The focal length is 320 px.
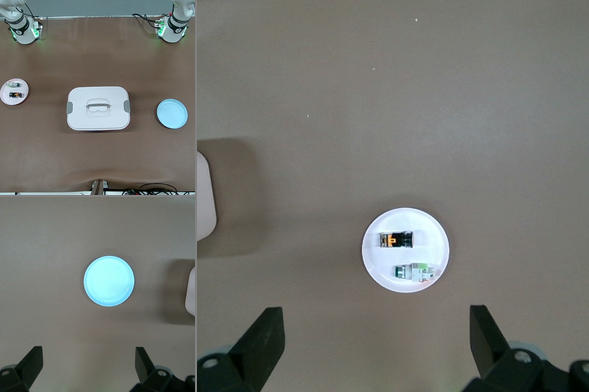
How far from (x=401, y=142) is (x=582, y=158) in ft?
1.24

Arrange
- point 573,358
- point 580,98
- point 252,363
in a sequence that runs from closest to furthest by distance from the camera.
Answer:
point 252,363
point 580,98
point 573,358

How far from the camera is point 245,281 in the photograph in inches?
27.98

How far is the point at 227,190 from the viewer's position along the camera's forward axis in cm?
69.1

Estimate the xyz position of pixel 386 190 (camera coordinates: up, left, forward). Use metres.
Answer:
(0.011, 0.013, 0.674)

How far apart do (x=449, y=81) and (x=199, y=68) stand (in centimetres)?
52.6

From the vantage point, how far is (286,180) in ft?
2.24

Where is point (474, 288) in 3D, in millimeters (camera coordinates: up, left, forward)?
(-201, -178, 686)

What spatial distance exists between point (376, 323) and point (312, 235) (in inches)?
9.65

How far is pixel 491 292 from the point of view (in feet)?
2.25

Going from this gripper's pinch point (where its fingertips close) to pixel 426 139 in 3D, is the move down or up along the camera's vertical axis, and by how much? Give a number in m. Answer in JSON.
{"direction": "up", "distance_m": 0.178}

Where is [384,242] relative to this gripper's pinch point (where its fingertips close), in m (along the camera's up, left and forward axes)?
(-0.035, 0.009, 0.491)

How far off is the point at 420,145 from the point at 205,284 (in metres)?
0.57

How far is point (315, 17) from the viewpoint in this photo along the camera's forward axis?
64.3cm

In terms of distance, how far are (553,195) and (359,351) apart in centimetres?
54.7

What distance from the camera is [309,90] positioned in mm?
659

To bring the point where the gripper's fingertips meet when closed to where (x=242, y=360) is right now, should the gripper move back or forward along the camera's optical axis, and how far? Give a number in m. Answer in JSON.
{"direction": "back", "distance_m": 0.050}

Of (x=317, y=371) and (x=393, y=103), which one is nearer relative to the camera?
(x=393, y=103)

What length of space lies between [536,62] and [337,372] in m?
0.80

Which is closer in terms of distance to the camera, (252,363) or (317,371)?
(252,363)

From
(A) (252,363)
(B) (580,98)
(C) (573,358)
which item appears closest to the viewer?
(A) (252,363)

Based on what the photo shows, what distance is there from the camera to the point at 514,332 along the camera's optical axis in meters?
0.69

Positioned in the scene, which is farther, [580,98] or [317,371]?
[317,371]

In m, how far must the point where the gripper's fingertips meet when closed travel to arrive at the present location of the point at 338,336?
0.62

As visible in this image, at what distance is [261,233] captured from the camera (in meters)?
0.70

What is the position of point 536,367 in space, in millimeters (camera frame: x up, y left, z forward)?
(-54, -45, 98)

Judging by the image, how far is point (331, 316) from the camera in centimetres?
71.0
